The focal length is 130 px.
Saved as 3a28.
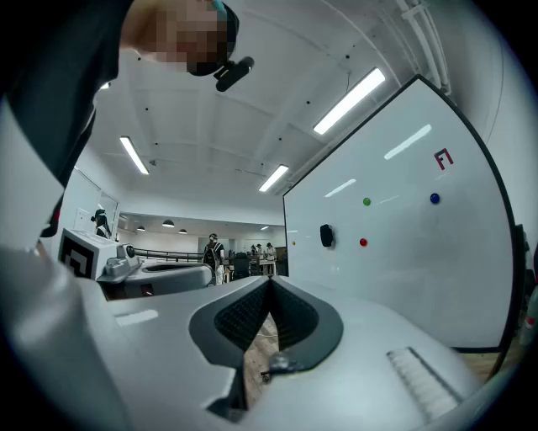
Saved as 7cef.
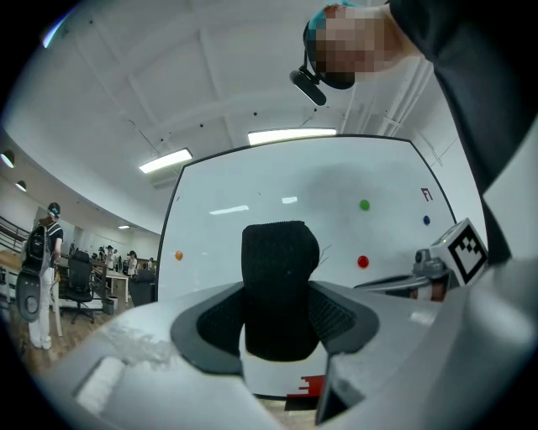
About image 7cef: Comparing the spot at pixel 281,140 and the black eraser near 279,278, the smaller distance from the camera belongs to the black eraser near 279,278.
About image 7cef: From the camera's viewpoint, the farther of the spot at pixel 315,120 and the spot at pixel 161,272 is the spot at pixel 315,120.
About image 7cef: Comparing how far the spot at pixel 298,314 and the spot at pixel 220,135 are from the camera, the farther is the spot at pixel 220,135.
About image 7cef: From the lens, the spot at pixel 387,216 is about 29.2 centimetres away.
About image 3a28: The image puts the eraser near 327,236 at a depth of 59.9 centimetres.
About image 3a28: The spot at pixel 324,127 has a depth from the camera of 161.5 centimetres.
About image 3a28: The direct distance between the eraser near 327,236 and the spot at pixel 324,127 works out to 179.5 centimetres.
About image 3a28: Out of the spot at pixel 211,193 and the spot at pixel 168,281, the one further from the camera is the spot at pixel 211,193.
